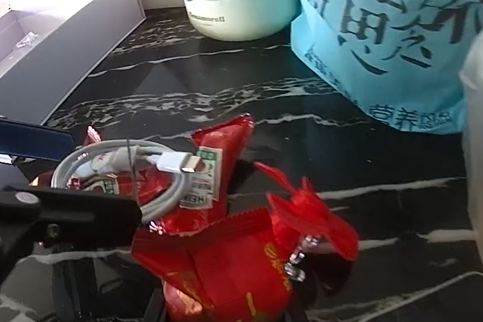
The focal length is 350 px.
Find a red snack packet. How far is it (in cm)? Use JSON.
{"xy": [227, 290], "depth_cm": 9.7}
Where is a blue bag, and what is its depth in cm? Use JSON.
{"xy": [390, 18], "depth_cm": 12.1}
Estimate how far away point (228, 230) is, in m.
0.111
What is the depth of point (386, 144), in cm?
17.8
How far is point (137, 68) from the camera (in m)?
0.273
